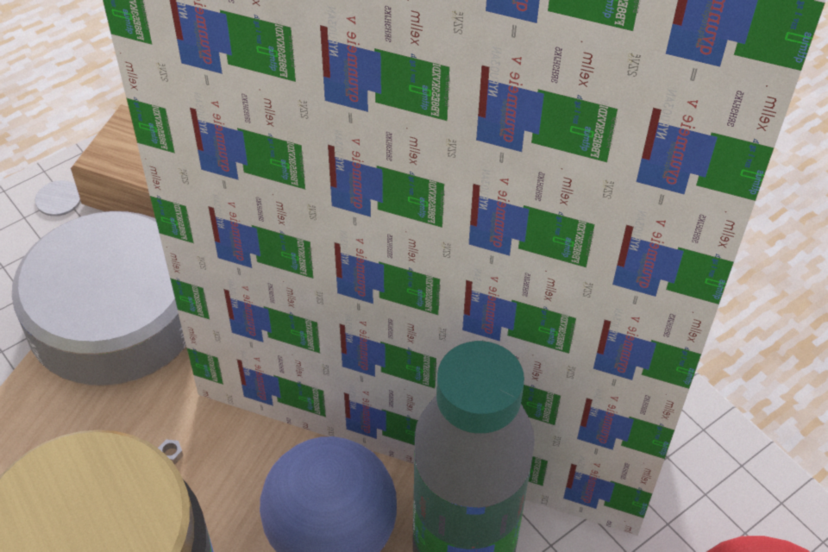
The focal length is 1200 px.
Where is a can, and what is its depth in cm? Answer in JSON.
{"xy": [99, 300], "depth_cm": 55.3}
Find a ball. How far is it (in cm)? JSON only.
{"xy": [328, 498], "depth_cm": 47.0}
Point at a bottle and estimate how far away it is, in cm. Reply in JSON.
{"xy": [473, 454], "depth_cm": 42.2}
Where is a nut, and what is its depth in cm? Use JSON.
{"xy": [172, 445], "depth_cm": 54.4}
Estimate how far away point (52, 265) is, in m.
0.566
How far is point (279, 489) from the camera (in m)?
0.478
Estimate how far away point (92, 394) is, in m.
0.563
